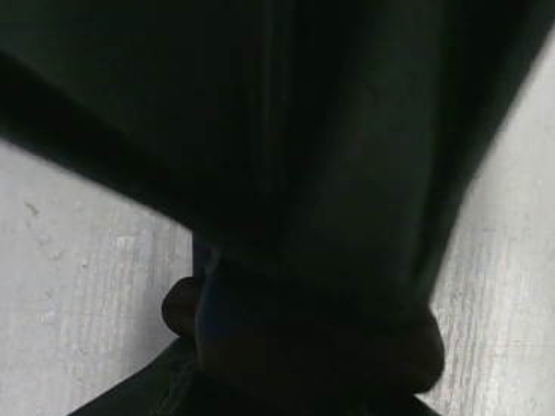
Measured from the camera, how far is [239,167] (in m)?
0.072

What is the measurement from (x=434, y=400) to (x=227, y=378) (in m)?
0.067

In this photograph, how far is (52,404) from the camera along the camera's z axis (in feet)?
0.497

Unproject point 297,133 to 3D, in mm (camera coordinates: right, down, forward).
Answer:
(2, -8, 69)

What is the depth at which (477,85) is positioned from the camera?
0.066 m

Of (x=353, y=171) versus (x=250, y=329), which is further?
(x=250, y=329)

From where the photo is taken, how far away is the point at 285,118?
0.068 metres

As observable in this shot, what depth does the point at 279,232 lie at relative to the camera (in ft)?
0.260

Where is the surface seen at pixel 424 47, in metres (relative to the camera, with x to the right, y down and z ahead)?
(0.014, -0.015, 0.063)

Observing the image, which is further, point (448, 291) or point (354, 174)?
point (448, 291)

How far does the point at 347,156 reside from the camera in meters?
0.071

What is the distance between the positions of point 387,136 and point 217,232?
2.3 cm

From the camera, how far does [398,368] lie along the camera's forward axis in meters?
0.105

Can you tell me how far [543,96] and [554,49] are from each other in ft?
0.040

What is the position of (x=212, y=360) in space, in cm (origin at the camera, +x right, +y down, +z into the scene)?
(-1.1, 2.5, 10.8)

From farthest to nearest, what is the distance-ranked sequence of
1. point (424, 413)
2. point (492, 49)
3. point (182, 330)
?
point (182, 330), point (424, 413), point (492, 49)

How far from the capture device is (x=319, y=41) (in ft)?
0.205

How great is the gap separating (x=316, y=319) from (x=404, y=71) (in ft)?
0.152

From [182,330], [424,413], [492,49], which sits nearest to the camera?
[492,49]

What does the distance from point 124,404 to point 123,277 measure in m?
0.065

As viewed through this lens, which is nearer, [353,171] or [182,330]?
[353,171]

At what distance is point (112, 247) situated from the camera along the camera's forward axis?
15.5 cm

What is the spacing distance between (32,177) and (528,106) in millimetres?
120
